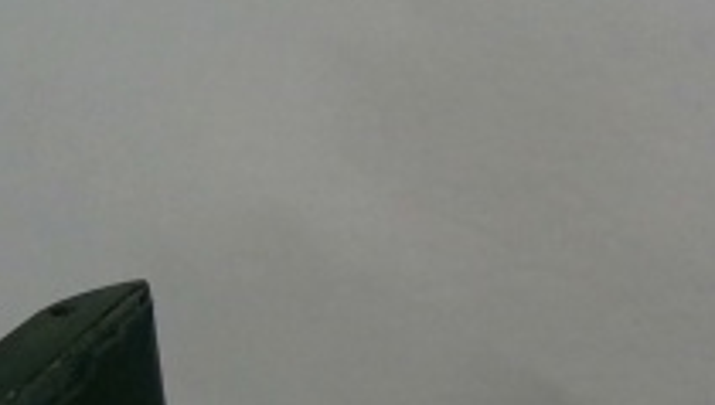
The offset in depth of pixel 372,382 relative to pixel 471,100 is -1.1 inches.
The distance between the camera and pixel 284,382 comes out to 5.9 inches.
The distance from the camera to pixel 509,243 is 6.2 inches.
